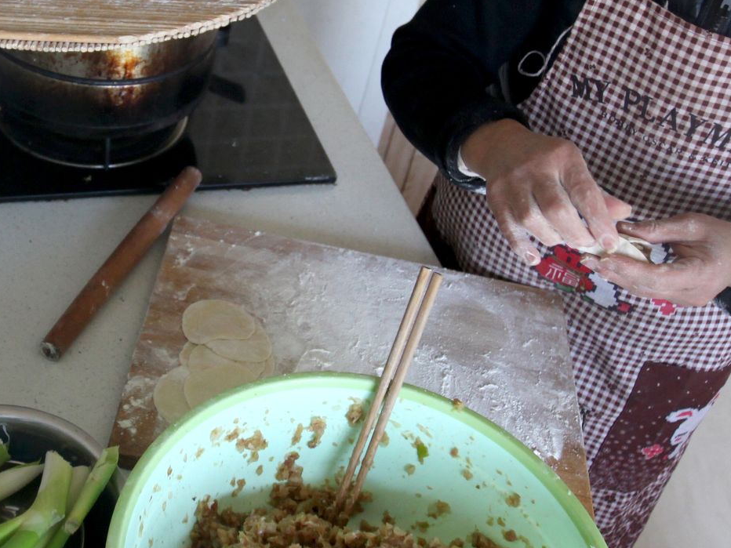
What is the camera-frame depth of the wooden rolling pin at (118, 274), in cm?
91.9
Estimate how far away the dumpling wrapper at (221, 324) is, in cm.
88.3
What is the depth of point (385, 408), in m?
0.74
